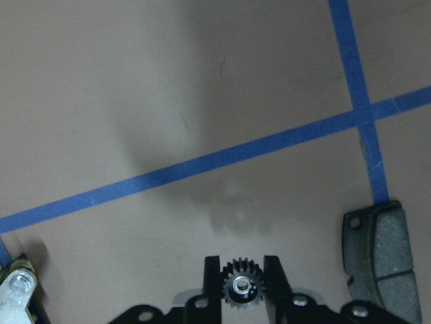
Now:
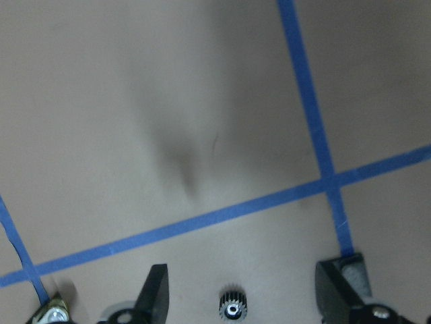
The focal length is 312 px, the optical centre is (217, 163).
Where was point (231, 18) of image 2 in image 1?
out of view
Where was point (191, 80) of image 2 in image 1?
out of view
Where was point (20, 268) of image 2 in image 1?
out of view
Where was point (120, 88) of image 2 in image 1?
out of view
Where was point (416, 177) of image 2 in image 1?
out of view
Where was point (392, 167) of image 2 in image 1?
out of view
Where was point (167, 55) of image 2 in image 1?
out of view
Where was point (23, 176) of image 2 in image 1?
out of view
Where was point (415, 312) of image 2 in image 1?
out of view
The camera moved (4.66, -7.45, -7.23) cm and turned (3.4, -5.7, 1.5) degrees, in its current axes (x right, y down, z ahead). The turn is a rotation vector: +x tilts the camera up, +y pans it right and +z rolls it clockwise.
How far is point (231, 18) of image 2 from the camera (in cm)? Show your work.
In image 1: out of view, so can't triangulate
Depth by eye: about 21.8 cm
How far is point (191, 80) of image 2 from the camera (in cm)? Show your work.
In image 1: out of view, so can't triangulate
Depth by eye: about 22.8 cm
